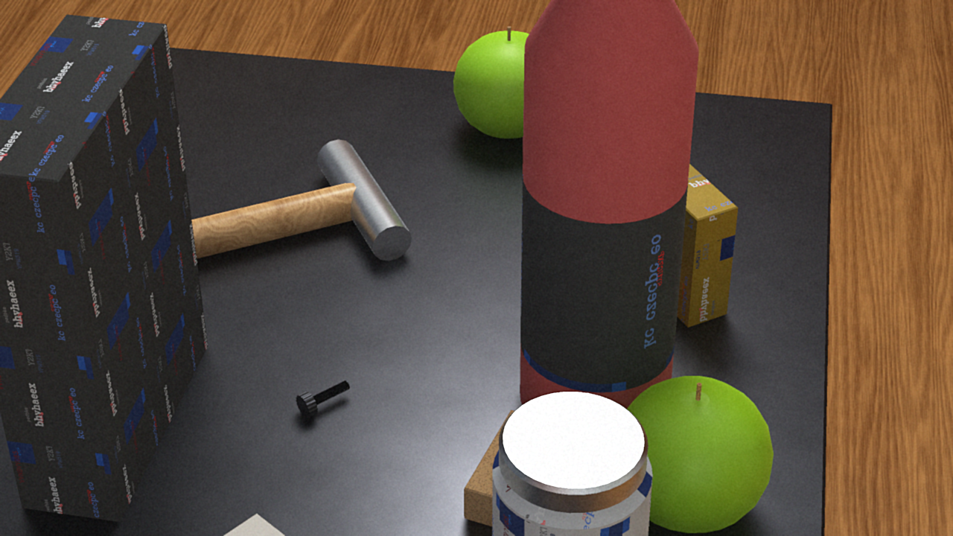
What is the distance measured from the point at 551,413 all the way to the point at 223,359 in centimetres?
32.4

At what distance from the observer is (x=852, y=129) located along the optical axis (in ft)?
7.778

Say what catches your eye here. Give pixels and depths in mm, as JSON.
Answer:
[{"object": "box", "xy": [94, 266], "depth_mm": 856}, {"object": "jar", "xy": [571, 470], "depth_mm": 748}]

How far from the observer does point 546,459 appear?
0.754 meters

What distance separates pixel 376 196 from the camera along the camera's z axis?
3.718ft

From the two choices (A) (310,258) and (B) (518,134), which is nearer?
(A) (310,258)

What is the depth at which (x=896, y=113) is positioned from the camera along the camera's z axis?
2.404 metres

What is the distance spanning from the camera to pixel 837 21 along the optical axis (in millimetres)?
2610

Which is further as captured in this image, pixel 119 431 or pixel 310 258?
pixel 310 258

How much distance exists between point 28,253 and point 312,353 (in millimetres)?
253

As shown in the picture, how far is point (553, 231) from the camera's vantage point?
0.904m

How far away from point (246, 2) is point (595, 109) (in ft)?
6.215

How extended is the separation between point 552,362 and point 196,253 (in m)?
0.276

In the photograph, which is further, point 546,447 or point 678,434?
point 678,434

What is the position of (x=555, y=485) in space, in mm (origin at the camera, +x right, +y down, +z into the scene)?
(34, 93, 741)

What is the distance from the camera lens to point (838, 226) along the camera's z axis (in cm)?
219.1

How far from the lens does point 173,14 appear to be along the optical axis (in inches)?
103.86

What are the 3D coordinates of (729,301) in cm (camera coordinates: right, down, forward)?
(15.8, 2.1, 108.6)
